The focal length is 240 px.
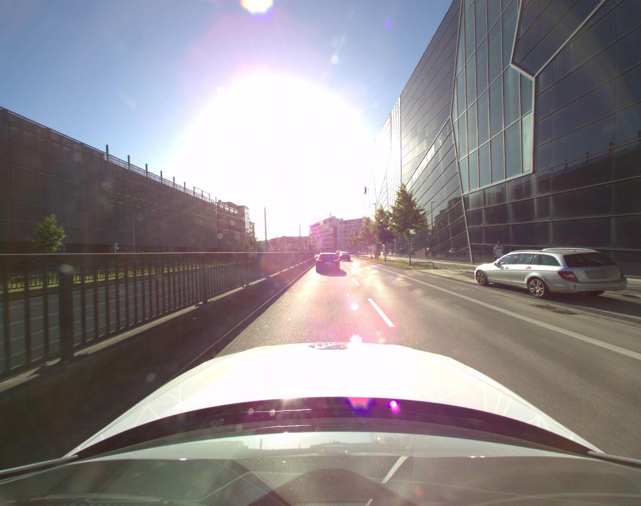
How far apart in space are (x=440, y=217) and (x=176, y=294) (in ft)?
84.2

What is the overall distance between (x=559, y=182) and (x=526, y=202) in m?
2.12

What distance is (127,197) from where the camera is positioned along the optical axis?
55848 mm

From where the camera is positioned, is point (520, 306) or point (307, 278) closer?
point (520, 306)

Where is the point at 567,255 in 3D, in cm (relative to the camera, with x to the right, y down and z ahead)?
(687, 11, 680)

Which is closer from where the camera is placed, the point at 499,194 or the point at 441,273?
the point at 441,273

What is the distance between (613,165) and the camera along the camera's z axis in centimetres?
970

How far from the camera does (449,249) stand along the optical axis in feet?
76.3

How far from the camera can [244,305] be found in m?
5.79

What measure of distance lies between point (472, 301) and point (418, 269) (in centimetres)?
1017

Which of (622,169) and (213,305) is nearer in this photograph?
(213,305)

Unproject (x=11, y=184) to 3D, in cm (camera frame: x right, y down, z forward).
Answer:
(-4531, -962, 3464)

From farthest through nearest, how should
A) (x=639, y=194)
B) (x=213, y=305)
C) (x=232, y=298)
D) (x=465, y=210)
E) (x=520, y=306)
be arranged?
(x=465, y=210)
(x=639, y=194)
(x=520, y=306)
(x=232, y=298)
(x=213, y=305)

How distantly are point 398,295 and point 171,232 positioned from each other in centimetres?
7851

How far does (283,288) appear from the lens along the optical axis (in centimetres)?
893

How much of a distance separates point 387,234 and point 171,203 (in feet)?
220

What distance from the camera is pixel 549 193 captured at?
40.9 ft

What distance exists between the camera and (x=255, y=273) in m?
7.92

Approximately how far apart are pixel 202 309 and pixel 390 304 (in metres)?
4.70

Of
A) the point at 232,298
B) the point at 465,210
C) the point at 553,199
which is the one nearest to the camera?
the point at 232,298

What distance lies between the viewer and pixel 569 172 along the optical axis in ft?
37.3

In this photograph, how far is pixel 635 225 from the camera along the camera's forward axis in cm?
904

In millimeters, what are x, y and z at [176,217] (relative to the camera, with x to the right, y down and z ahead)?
(-44535, -10232, 71726)
